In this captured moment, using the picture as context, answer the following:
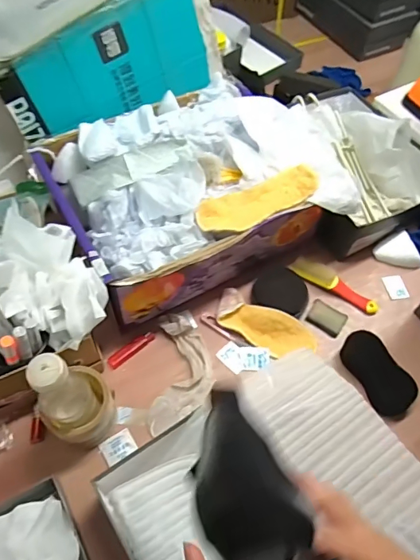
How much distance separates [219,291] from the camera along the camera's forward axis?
74.7 centimetres

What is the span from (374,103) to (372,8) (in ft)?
0.98

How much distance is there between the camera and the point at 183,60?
2.491 ft

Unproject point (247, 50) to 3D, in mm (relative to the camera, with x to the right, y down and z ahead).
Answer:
(90, -549, 1072)

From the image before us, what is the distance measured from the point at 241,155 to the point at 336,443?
44.5 centimetres

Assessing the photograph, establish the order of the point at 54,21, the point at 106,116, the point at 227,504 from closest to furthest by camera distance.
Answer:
the point at 227,504, the point at 54,21, the point at 106,116

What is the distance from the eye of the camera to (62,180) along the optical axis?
735mm

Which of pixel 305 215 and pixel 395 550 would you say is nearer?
pixel 395 550

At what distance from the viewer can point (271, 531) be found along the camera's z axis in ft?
0.72

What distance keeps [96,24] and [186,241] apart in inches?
13.63

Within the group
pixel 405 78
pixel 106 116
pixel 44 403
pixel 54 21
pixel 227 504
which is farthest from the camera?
pixel 405 78

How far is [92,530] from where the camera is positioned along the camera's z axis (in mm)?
565

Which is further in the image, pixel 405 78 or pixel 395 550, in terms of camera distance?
pixel 405 78

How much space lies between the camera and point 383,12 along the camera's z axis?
3.313 feet

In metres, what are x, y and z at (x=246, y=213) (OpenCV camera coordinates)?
(0.055, -0.098, 0.664)

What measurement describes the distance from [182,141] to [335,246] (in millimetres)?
317

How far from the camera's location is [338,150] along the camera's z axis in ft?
2.93

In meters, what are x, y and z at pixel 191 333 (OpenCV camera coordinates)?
(-0.029, 0.084, 0.705)

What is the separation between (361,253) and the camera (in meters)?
0.80

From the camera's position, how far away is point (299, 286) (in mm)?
744

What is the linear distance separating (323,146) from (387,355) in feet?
1.11

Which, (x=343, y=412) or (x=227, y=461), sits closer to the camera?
(x=227, y=461)

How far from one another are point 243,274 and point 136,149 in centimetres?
27.4
